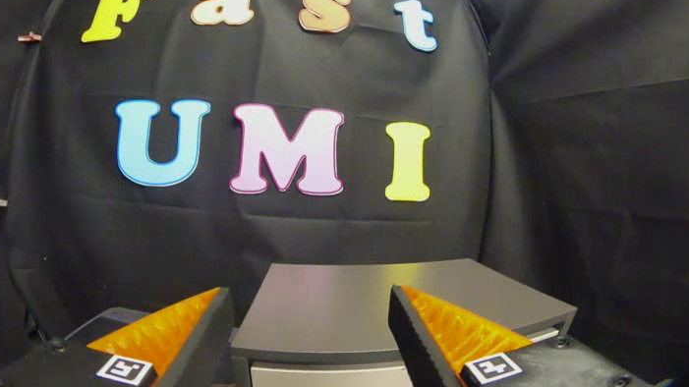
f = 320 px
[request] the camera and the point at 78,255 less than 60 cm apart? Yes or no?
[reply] no
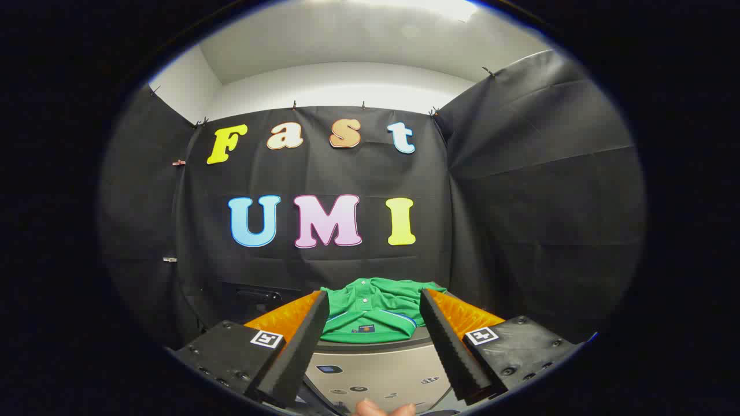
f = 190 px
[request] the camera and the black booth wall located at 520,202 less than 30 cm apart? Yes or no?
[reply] no
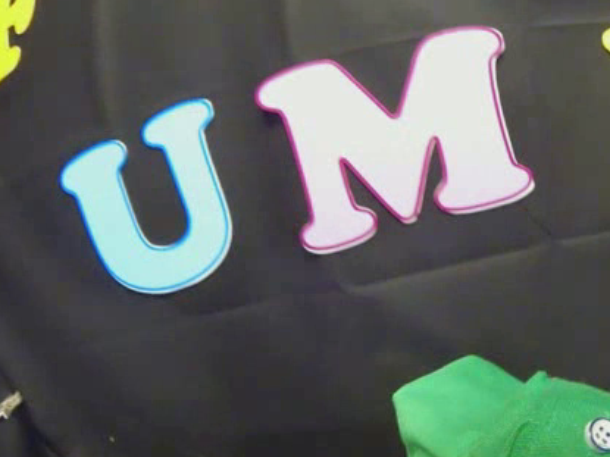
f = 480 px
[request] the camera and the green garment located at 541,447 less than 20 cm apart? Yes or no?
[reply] yes
